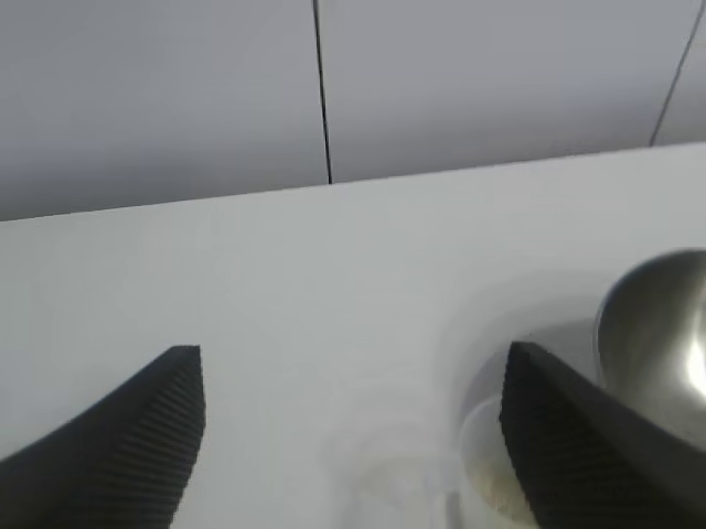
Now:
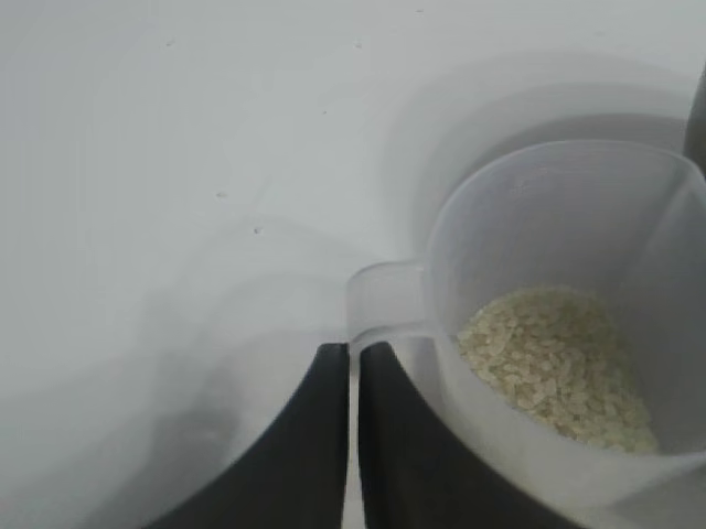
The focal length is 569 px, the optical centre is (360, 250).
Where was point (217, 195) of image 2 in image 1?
[338, 374]
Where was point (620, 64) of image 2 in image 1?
[603, 286]
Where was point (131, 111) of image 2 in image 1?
[294, 317]
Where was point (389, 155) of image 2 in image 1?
[439, 351]
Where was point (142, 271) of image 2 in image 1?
[298, 419]
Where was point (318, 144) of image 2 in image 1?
[397, 342]
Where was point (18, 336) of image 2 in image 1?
[239, 452]
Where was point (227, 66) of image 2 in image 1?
[348, 286]
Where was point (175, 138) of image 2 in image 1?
[317, 336]
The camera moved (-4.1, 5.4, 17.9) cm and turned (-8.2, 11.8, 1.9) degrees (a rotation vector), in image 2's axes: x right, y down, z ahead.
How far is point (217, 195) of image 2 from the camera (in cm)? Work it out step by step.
Match in image 1: (338, 374)
Lens distortion: small
Without the rotation = (338, 374) rotated by (8.2, -11.8, -1.9) degrees = (222, 295)
Disparity in y = 295 - 195 = 100 px
Pixels from centre = 295 - 250 = 45 px
Depth = (focal length * move down - pixels from centre * move ahead) / disparity = (569 * 5.4 - 45 * 17.9) / 100 = (3072.6 - 805.5) / 100 = 2267.1 / 100 = 22.7 cm
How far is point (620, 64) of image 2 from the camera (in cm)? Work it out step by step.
Match in image 1: (603, 286)
Lens distortion: small
Without the rotation = (603, 286) rotated by (8.2, -11.8, -1.9) degrees = (474, 199)
Disparity in x = 474 - 620 = -146 px
Pixels from centre = 474 - 360 = 114 px
Depth = (focal length * move right - pixels from centre * move ahead) / disparity = (569 * (-4.1) - 114 * 17.9) / (-146) = (-2332.9 - 2040.6) / (-146) = -4373.5 / (-146) = 30.0 cm
